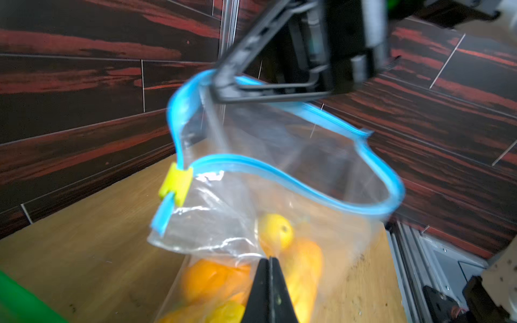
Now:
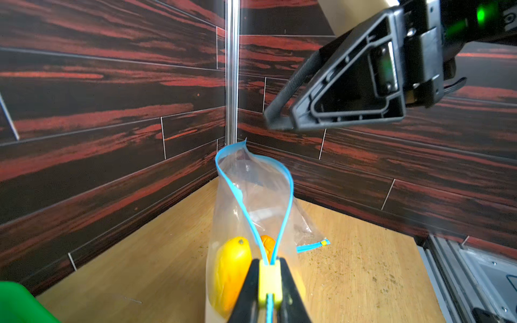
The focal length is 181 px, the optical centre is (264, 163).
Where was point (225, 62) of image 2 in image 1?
[222, 8]
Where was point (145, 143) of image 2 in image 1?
[120, 88]
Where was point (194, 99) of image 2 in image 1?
[183, 46]
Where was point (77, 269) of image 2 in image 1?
[33, 222]
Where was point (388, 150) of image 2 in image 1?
[379, 138]
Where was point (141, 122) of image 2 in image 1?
[117, 62]
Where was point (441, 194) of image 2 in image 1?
[416, 186]
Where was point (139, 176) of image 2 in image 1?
[112, 127]
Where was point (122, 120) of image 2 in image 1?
[91, 53]
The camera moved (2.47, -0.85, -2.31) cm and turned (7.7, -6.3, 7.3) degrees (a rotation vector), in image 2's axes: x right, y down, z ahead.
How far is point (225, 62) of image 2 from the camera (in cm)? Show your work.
Same point in image 1: (222, 8)
Lens distortion: small, but non-square pixels can throw off triangulation
Estimated depth ≈ 60.8 cm
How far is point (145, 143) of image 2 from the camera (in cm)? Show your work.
Same point in image 1: (120, 88)
Lens distortion: small
Without the rotation = (120, 88) rotated by (-7.7, 6.3, -7.3) degrees = (149, 135)
Parallax in y = 135 - 143 = -8 px, too small to triangulate
Estimated depth ≈ 42.7 cm
